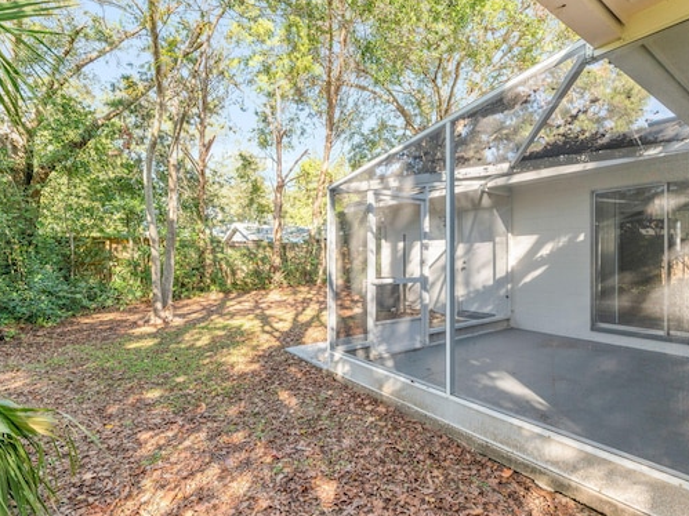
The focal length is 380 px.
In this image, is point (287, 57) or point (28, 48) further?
point (287, 57)

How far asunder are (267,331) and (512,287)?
14.8 ft

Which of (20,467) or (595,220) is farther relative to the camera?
(595,220)

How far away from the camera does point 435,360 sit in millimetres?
4088

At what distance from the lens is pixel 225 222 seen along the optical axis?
13.9 meters

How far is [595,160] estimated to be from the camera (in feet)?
11.4

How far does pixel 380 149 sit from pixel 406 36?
405 cm

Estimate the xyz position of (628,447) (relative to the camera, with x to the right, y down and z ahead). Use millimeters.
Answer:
(1749, 1166, 2137)

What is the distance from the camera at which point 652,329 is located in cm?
226

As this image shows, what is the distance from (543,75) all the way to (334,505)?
322 centimetres

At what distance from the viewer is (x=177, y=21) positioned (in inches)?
314

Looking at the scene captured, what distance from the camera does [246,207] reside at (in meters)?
20.0

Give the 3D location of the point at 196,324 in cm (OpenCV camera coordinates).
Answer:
(-294, 137, 795)

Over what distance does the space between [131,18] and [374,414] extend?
9495mm

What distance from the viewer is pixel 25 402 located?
162 inches

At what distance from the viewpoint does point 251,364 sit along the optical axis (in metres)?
5.38

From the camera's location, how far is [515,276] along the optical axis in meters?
5.51

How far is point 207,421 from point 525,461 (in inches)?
110

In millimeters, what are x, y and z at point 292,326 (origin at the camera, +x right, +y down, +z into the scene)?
(-1024, 1402, 7795)

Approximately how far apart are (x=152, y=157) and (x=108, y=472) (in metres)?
6.58

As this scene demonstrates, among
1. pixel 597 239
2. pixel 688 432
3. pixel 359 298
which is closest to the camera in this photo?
pixel 688 432

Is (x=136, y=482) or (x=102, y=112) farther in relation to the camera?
(x=102, y=112)

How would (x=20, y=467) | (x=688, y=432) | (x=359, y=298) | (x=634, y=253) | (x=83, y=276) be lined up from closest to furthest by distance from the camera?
(x=20, y=467) < (x=688, y=432) < (x=634, y=253) < (x=359, y=298) < (x=83, y=276)
